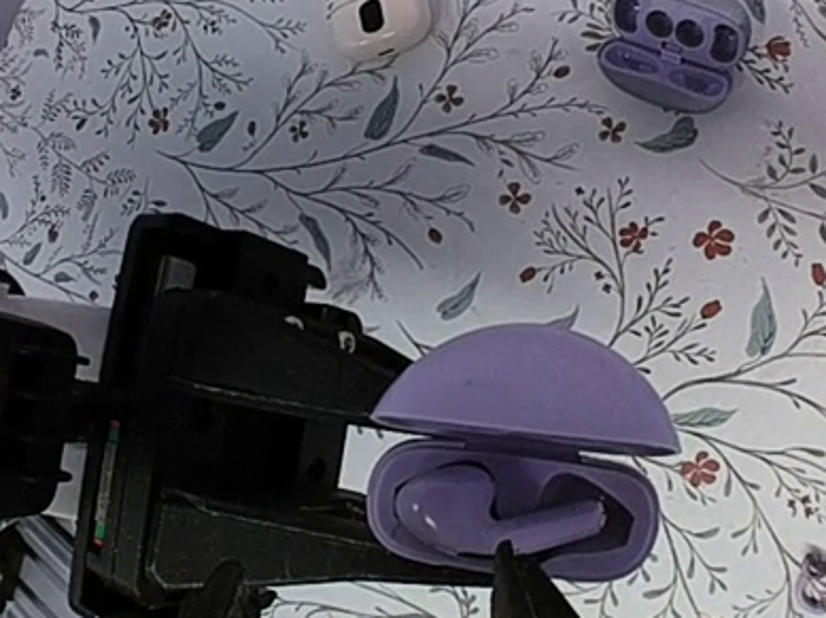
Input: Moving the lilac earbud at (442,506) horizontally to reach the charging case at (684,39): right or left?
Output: Right
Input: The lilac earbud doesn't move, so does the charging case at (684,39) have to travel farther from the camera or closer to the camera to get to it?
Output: Closer
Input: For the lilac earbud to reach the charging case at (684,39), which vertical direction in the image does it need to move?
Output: Up
